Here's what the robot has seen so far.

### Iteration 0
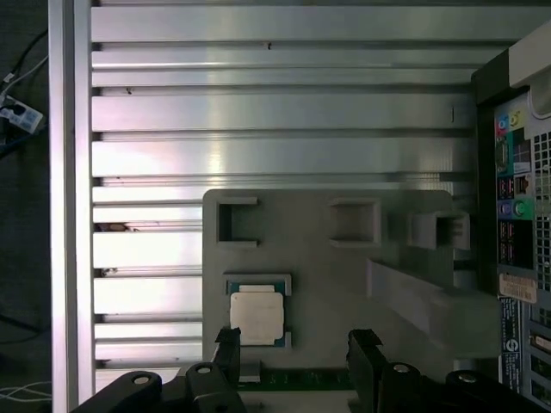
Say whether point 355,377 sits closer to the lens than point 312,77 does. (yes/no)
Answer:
Yes
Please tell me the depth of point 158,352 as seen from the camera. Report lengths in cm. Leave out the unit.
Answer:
29.5

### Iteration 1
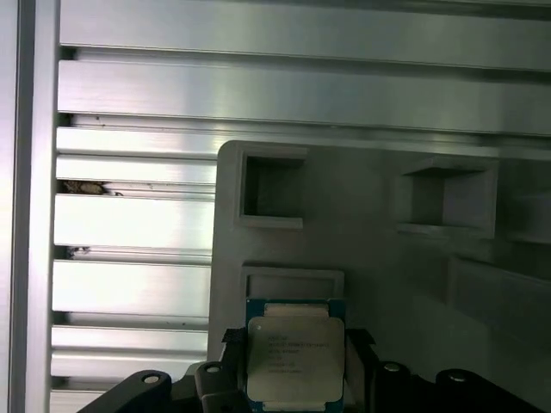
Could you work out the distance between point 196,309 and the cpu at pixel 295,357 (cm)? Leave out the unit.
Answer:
8.3
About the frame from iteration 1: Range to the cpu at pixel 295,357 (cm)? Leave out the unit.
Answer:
14.4
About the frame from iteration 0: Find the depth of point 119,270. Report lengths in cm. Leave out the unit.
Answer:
29.6
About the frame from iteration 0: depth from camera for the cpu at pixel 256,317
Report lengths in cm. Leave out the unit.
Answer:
27.5
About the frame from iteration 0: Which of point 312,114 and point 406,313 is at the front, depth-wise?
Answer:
point 406,313
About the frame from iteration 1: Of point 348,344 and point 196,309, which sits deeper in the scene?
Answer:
point 196,309
